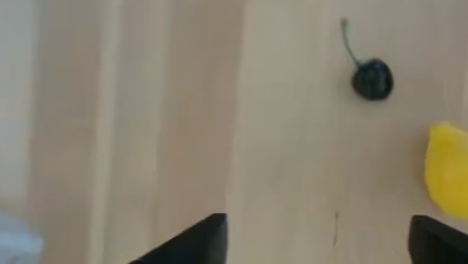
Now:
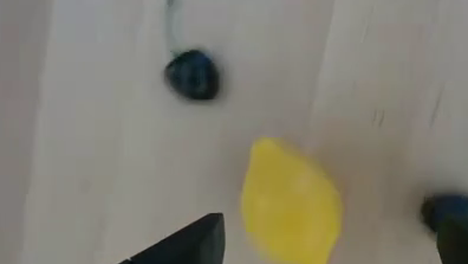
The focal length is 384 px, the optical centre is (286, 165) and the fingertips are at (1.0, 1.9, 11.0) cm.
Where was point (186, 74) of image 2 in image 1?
[370, 79]
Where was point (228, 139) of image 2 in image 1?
[397, 128]
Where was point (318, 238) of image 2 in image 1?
out of view
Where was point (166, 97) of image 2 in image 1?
[345, 100]
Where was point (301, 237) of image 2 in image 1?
out of view
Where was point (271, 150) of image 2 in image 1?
[448, 132]
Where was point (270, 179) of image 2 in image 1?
[447, 154]
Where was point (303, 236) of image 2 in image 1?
out of view
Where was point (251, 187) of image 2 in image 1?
[435, 163]
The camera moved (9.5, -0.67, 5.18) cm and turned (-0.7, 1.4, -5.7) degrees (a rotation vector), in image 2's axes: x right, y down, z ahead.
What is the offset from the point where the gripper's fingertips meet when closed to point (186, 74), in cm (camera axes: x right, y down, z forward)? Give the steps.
Same point in image 1: (370, 79)
Lens distortion: small
Corrected for the turn = (370, 79) rotated by (0.7, -1.4, 5.7) degrees = (369, 83)
Disparity in x = 369 - 186 = 183 px
Pixels from centre = 369 - 286 = 83 px
Depth = (focal length * move right - pixels from centre * move ahead) / disparity = (384 * 9.5 - 83 * 5.18) / 183 = (3648 - 429.94) / 183 = 3218.06 / 183 = 17.6 cm
Right of the camera = (x - centre x) * depth / focal length = (186 - 286) * 17.6 / 384 = -4.6 cm
Down from the camera = (y - centre y) * depth / focal length = (74 - 165) * 17.6 / 384 = -4.2 cm
Offset = (right, down, depth) - fingertips = (-4.6, -4.2, 17.6) - (1.0, 1.9, 11.0) = (-5.6, -6.1, 6.6) cm
Would the fingertips close on that exact spot? no
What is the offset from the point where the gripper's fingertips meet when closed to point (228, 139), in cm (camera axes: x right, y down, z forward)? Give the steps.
Same point in image 1: (397, 128)
Lens distortion: small
Corrected for the turn = (397, 128) rotated by (0.7, -1.4, 5.7) degrees = (390, 134)
Disparity in x = 390 - 228 = 162 px
Pixels from centre = 390 - 286 = 104 px
Depth = (focal length * move right - pixels from centre * move ahead) / disparity = (384 * 9.5 - 104 * 5.18) / 162 = (3648 - 538.72) / 162 = 3109.28 / 162 = 19.2 cm
Right of the camera = (x - centre x) * depth / focal length = (228 - 286) * 19.2 / 384 = -2.9 cm
Down from the camera = (y - centre y) * depth / focal length = (139 - 165) * 19.2 / 384 = -1.3 cm
Offset = (right, down, depth) - fingertips = (-2.9, -1.3, 19.2) - (1.0, 1.9, 11.0) = (-3.9, -3.2, 8.2) cm
Would the fingertips close on that exact spot? no
